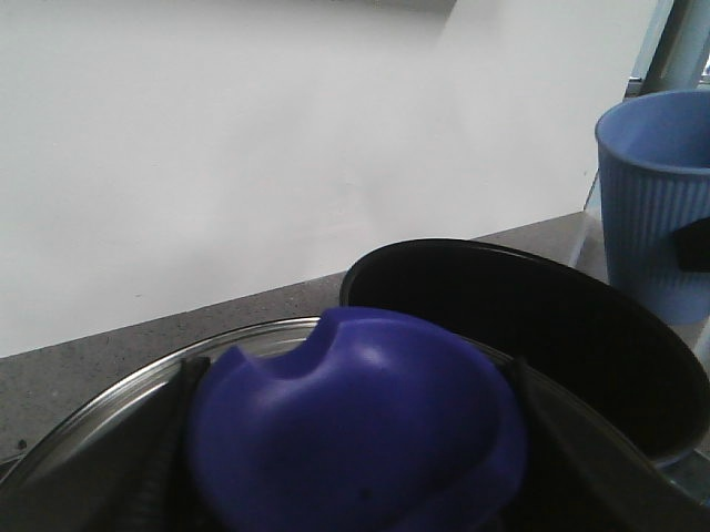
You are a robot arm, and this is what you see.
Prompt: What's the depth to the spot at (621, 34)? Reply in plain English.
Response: In camera coordinates, the spot at (621, 34) has a depth of 26.3 inches.

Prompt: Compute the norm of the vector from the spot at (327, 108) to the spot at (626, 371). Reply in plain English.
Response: The spot at (626, 371) lies at a distance from the spot at (327, 108) of about 11.4 inches.

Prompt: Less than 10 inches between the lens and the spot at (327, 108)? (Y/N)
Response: N

